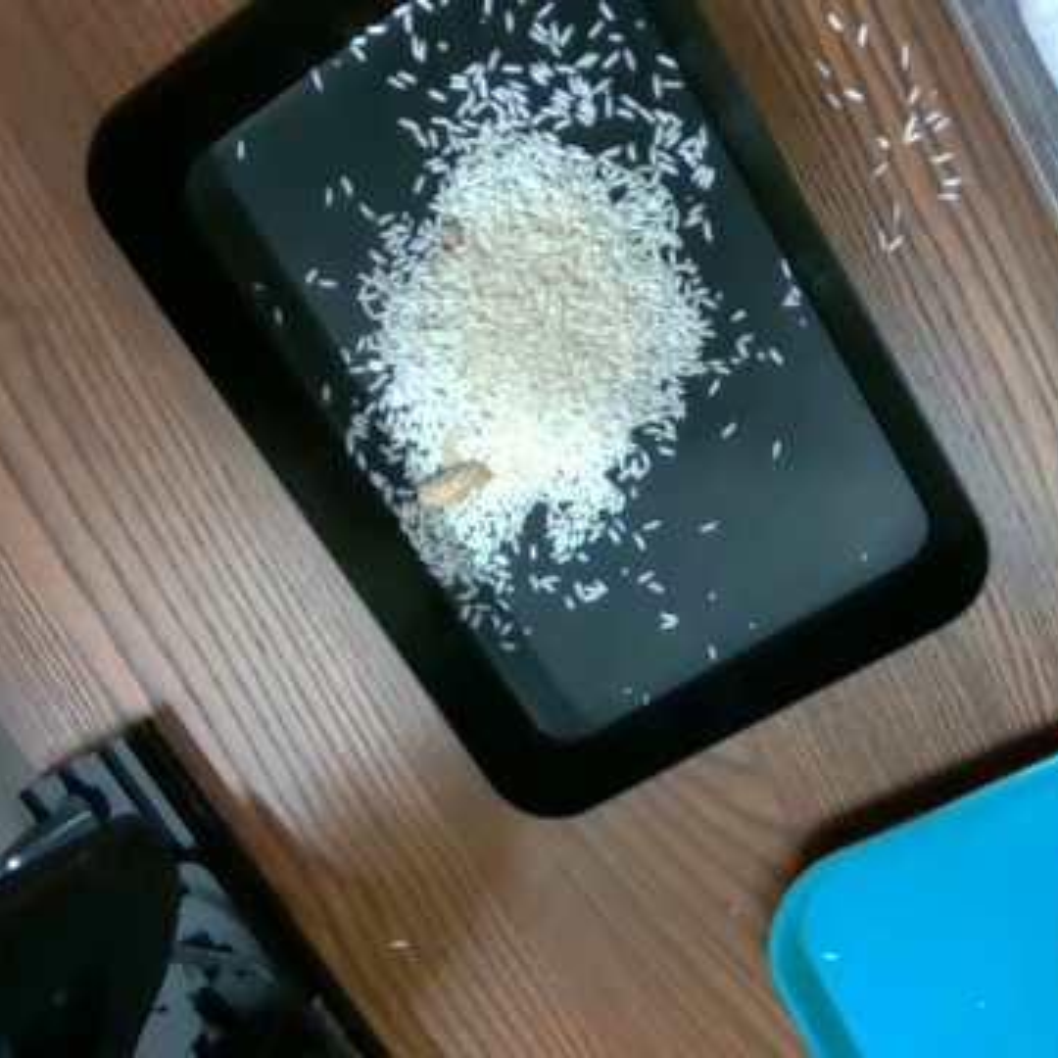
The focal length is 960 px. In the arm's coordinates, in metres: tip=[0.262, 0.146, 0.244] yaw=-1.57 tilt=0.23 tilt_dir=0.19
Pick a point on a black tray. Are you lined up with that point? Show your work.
Black tray: pixel (839, 562)
Where the gripper would land: (665, 465)
Offset right in the picture ≈ 0.064 m
Offset up in the picture ≈ -0.034 m
Picture right, in the arm's axes = (cos(yaw), sin(yaw)) = (cos(-1.57), sin(-1.57)) = (0.001, -1.000)
Picture up, in the arm's axes = (-sin(yaw), cos(yaw)) = (1.000, 0.001)
Move = offset right * picture right + offset up * picture up = 0.064 * (0.001, -1.000) + (-0.034) * (1.000, 0.001) = (-0.034, -0.064) m
Goal = tip + move = (0.262, 0.146) + (-0.034, -0.064) = (0.228, 0.082) m
Length of the move = sqrt((-0.034)^2 + (-0.064)^2) = 0.072 m
Lined up (within 0.02 m)? 0.072 >= 0.02, so no
